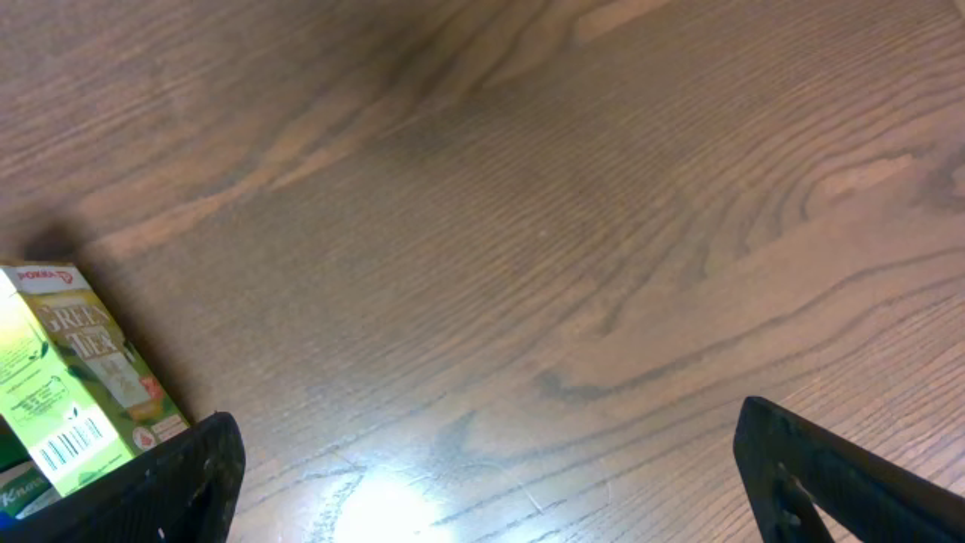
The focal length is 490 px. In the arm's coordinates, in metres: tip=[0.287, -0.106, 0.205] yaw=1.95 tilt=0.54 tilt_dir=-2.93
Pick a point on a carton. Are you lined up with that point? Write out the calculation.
Carton: at (67, 379)
Spot straight below the gripper: (445, 359)
Offset right in the picture ≈ -0.185 m
Offset up in the picture ≈ -0.005 m
Picture right, in the arm's axes = (cos(yaw), sin(yaw)) = (cos(1.95), sin(1.95)) = (-0.370, 0.929)
Picture up, in the arm's axes = (-sin(yaw), cos(yaw)) = (-0.929, -0.370)
Move = offset right × picture right + offset up × picture up = -0.185 × (-0.370, 0.929) + (-0.005) × (-0.929, -0.370) = (0.073, -0.170) m
Goal = tip + move = (0.287, -0.106) + (0.073, -0.170) = (0.360, -0.276) m
Distance to move = √(0.073² + (-0.170)²) = 0.185 m
Lined up (within 0.02 m)? 0.185 ≥ 0.02, so no
